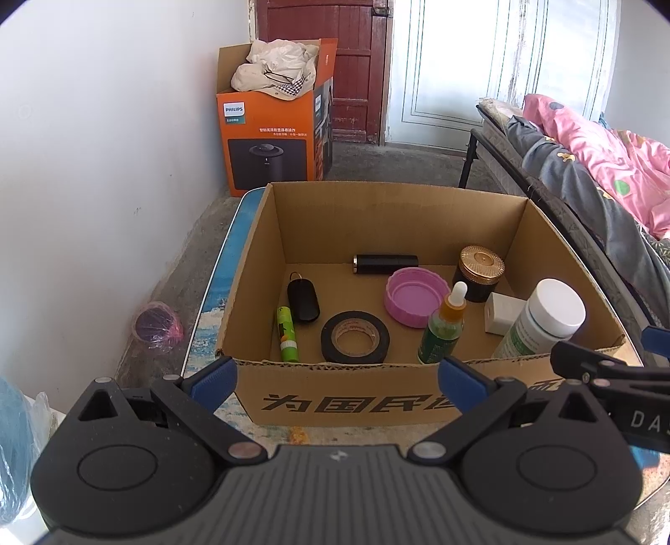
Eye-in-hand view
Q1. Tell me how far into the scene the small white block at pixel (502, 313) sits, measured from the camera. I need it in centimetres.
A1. 30.7

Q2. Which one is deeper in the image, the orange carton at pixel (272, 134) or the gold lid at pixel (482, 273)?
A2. orange carton

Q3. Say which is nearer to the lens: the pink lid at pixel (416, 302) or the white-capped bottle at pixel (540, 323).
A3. white-capped bottle

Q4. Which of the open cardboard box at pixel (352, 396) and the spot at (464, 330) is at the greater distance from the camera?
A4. spot at (464, 330)

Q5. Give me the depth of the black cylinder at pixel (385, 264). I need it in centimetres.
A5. 37.3

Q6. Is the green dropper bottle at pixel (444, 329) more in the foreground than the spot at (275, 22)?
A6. Yes.

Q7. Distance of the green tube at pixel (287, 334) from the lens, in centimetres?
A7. 30.1

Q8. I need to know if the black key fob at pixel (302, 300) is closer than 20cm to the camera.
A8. No.

